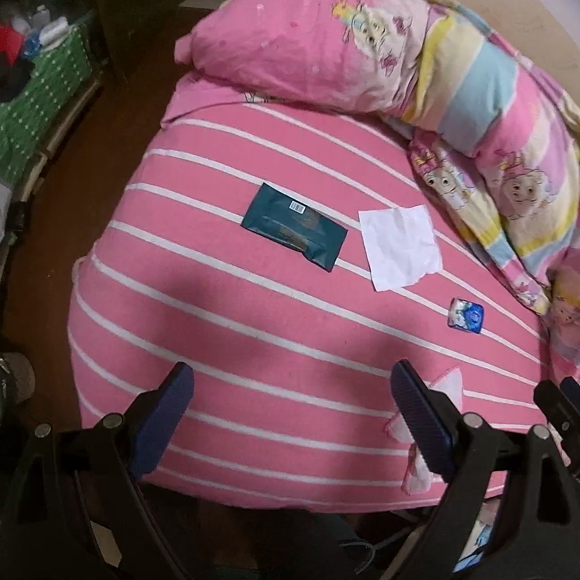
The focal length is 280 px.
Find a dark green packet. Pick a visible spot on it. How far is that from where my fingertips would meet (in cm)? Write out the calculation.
Where the fingertips would meet: pixel (291, 362), depth ≈ 13.1 cm
Dark green packet: pixel (275, 216), depth ≈ 36.2 cm
Ahead = object depth - fingertip depth = 36.2 - 13.1 = 23.1 cm
Right of the fingertips ≈ -2.2 cm
Down from the fingertips ≈ -13.4 cm
Total distance = √(ahead² + right² + down²) = √(23.1² + (-2.2)² + (-13.4)²) = 26.8 cm
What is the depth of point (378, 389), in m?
0.390
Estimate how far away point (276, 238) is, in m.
0.360
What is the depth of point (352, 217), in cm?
39.6
